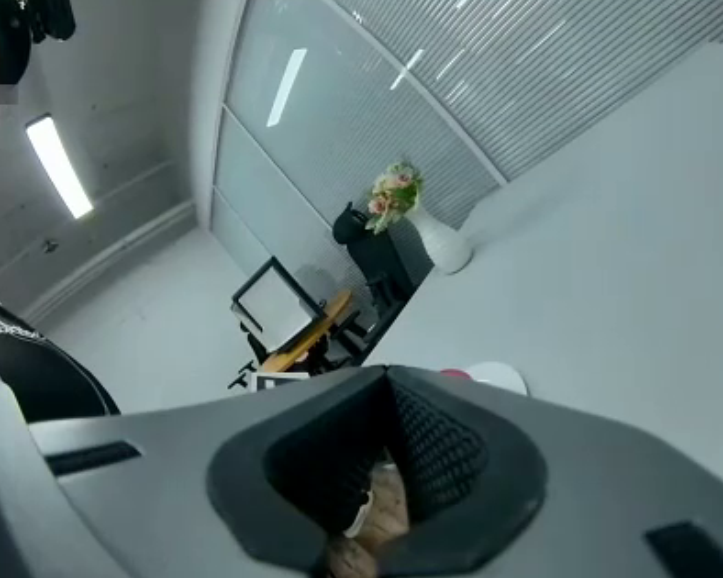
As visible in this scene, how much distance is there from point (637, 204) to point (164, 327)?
4319 millimetres

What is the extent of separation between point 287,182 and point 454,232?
4.968 feet

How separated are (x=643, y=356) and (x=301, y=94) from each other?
5.497ft

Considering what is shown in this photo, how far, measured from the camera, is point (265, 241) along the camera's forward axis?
2.65 metres

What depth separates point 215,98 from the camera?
172.4 cm

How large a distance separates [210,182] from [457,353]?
3.10m

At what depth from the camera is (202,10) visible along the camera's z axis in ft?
4.01

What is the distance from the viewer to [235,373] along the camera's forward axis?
11.439 ft

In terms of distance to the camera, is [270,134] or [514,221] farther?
[270,134]

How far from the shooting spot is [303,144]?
151.9 centimetres

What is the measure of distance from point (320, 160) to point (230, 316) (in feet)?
9.26

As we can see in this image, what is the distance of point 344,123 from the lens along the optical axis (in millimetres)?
1246

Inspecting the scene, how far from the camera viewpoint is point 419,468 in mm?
94

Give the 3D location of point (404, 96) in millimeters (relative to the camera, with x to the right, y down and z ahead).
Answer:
(166, -795, 963)

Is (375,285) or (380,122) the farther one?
(375,285)

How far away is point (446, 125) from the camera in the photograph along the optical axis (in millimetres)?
947

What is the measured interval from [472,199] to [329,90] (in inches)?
35.08

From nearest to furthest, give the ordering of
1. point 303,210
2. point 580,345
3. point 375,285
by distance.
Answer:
1. point 580,345
2. point 375,285
3. point 303,210

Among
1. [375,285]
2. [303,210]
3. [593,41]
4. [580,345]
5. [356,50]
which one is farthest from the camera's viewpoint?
[303,210]

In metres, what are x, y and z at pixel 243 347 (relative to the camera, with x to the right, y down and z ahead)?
(-1.543, 0.793, 3.589)

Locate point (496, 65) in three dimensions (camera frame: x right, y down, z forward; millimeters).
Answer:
(451, -752, 679)

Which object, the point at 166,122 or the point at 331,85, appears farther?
the point at 166,122

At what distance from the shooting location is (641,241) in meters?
0.24
